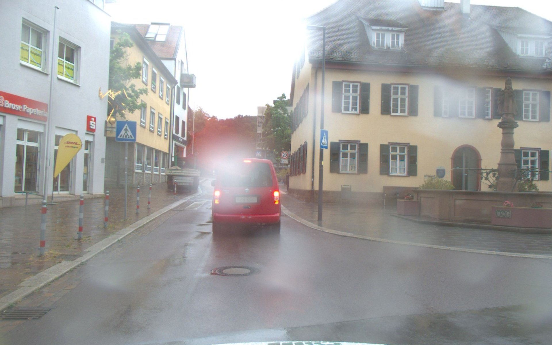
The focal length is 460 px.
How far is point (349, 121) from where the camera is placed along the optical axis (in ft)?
80.8

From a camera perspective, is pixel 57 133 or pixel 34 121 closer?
pixel 34 121

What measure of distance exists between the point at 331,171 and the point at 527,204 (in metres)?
12.1

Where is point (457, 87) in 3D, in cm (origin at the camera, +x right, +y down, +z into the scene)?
(947, -419, 2479)

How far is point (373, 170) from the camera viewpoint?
24.6 metres

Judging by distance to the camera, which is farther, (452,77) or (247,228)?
(452,77)

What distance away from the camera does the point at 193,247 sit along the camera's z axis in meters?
9.56

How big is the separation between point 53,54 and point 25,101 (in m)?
2.11

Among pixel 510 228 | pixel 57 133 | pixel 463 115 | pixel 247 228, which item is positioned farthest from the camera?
pixel 463 115

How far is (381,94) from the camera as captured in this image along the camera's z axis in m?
24.8

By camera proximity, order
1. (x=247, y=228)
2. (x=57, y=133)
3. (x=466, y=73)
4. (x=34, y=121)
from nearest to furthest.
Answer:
(x=247, y=228) < (x=34, y=121) < (x=57, y=133) < (x=466, y=73)

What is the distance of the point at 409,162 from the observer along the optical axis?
2471 centimetres

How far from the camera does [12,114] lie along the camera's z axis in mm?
15988

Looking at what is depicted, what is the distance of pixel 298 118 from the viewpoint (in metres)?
31.1

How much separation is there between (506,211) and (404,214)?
14.0 feet

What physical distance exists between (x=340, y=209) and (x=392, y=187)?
2.96m

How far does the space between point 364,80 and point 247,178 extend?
1529cm

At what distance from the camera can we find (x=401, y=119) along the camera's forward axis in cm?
2478

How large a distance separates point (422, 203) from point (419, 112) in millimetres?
9333

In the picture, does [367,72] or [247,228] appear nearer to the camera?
[247,228]

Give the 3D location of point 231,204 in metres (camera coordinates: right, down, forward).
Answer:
(-1.16, 0.79, 11.02)

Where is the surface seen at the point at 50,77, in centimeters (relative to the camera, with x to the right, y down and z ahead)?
(-897, -343, 1807)

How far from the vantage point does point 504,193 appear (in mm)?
13648
